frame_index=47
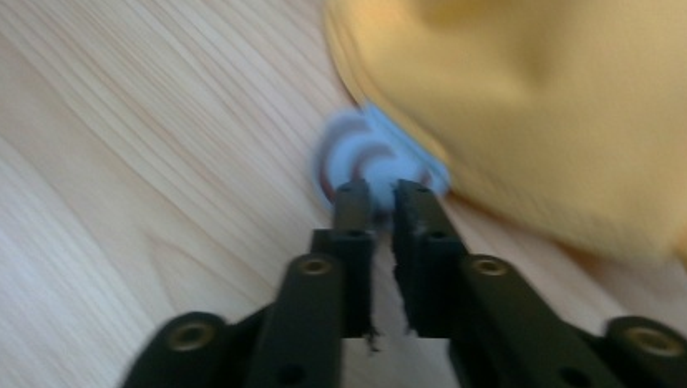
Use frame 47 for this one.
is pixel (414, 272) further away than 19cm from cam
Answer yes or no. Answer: No.
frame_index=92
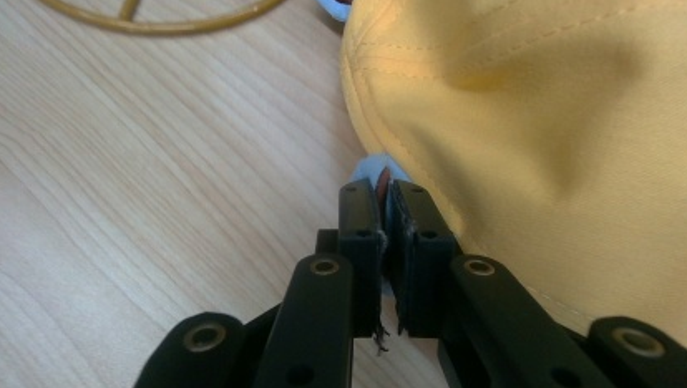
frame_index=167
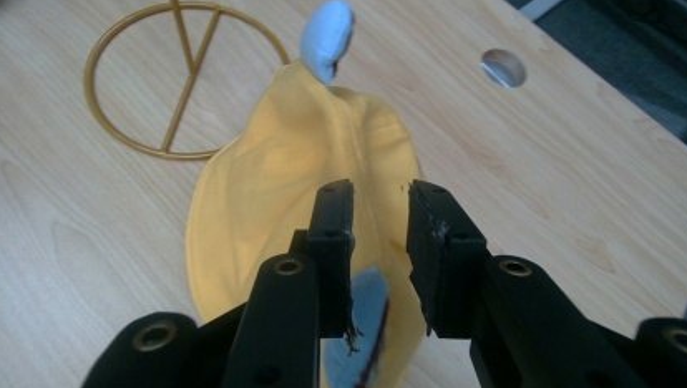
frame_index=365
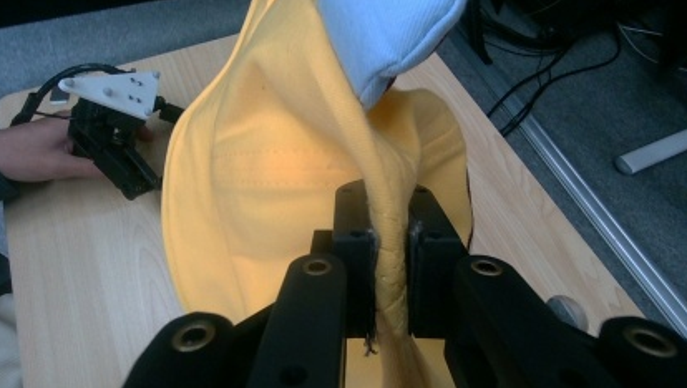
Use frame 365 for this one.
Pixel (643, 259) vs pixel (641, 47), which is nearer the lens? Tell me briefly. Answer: Pixel (643, 259) is closest.
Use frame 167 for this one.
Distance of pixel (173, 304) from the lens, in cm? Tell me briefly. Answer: 23.2cm, roughly.
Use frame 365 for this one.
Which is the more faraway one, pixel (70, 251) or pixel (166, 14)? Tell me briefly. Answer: Pixel (166, 14), by depth.
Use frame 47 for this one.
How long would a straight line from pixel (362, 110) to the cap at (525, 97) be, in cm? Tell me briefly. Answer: Best guess: 5.7cm.
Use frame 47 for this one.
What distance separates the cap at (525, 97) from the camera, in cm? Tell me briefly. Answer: Its depth is about 12.6cm.
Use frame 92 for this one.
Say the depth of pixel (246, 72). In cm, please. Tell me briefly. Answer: The camera is 16.8cm from pixel (246, 72).
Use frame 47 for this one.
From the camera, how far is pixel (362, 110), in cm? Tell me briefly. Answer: Roughly 13.1cm.
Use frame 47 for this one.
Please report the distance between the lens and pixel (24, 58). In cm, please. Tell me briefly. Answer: Approximately 12.5cm.
